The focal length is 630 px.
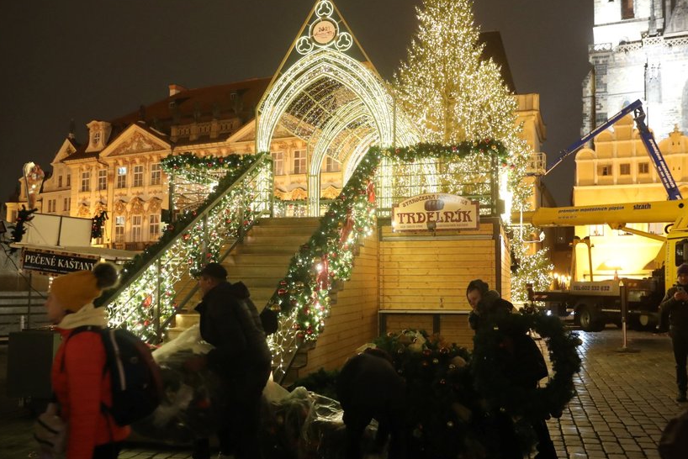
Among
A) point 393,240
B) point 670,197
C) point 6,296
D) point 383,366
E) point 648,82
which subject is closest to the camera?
point 383,366

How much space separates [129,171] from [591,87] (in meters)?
40.8

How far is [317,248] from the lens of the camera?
361 inches

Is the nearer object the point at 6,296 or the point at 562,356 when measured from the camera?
the point at 562,356

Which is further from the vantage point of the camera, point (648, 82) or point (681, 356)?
point (648, 82)

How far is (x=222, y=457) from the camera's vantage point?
6.14 m

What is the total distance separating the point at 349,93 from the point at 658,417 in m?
11.3

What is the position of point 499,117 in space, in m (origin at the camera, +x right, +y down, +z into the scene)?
(6.37, -4.61, 25.99)

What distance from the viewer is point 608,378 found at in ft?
36.8

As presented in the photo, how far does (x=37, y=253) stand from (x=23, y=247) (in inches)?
32.5

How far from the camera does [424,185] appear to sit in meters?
13.6

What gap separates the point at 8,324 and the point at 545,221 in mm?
18294

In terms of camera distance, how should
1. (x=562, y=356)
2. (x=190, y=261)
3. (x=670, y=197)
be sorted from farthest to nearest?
(x=670, y=197), (x=190, y=261), (x=562, y=356)

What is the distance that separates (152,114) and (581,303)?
144 feet

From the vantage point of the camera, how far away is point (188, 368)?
476cm

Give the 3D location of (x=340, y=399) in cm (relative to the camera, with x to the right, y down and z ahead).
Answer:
(-3, 132, 490)

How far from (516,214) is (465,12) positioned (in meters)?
8.81

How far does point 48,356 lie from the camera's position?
25.4ft

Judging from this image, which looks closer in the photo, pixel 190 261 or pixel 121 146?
pixel 190 261

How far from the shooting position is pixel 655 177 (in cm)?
3667

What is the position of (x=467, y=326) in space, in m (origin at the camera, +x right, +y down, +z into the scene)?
(2.54, 2.00, 12.99)

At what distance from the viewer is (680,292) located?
30.3 ft

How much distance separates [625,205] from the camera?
22163 millimetres
